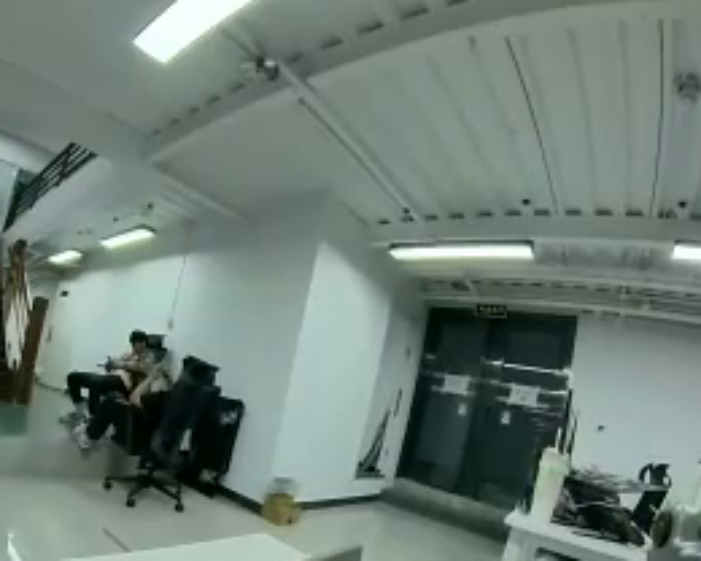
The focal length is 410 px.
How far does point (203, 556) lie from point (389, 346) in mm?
4388

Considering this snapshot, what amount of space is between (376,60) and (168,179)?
2120 millimetres

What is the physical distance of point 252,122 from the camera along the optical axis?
293.4 centimetres

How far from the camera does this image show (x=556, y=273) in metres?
4.063

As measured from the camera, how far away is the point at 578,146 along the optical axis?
2637mm

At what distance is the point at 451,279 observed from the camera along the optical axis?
4951 millimetres

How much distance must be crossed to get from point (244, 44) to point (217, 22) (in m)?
0.639

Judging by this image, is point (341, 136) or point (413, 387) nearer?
point (341, 136)

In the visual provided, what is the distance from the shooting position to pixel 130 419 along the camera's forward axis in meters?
2.436

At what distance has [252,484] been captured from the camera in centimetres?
300.6

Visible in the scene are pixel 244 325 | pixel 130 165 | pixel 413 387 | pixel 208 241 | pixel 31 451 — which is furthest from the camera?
pixel 413 387

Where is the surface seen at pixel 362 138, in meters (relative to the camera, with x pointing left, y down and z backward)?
(-0.103, -1.000, -2.996)

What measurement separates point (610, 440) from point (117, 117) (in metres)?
5.618

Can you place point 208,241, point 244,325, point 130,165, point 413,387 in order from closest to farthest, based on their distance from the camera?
point 130,165, point 244,325, point 208,241, point 413,387

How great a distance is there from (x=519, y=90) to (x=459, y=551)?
3.474 meters

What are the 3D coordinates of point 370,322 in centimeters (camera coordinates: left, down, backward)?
(-21.3, 42.0, -426.3)

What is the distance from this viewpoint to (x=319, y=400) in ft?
11.567

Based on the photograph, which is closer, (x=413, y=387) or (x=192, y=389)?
(x=192, y=389)

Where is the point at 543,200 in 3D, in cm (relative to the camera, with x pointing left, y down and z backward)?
(-149.6, -65.5, -327.7)

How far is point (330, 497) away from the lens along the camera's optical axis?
12.021 ft

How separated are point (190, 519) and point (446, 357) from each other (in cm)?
373.9

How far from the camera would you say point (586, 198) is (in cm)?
309.2

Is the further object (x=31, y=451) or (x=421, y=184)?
(x=421, y=184)
